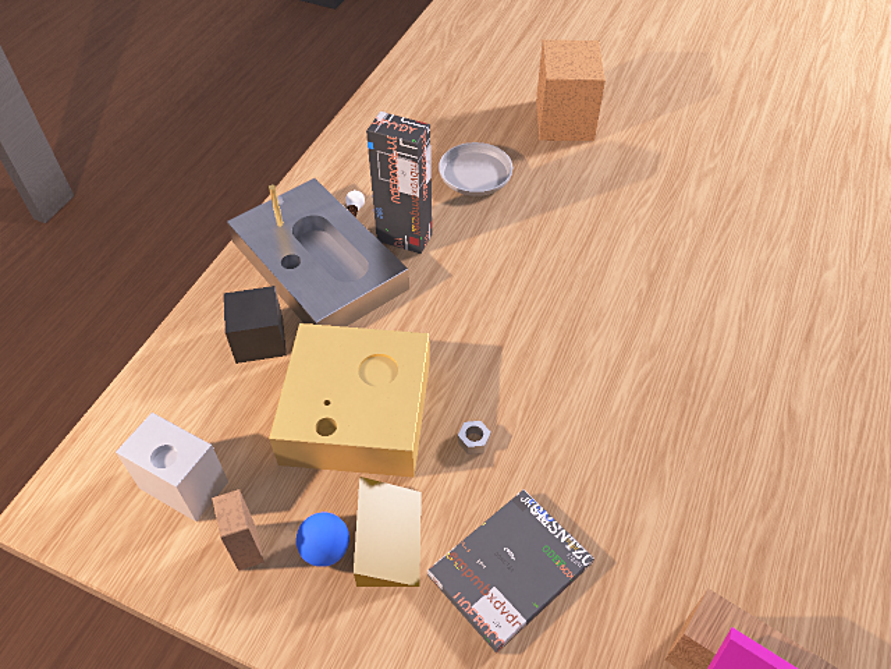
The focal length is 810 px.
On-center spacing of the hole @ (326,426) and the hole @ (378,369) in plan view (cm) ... 7cm
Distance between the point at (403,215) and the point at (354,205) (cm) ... 9cm
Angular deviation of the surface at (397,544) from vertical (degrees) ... 59 deg
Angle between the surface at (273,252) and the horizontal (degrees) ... 0 deg
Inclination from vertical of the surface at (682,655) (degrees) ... 0 deg
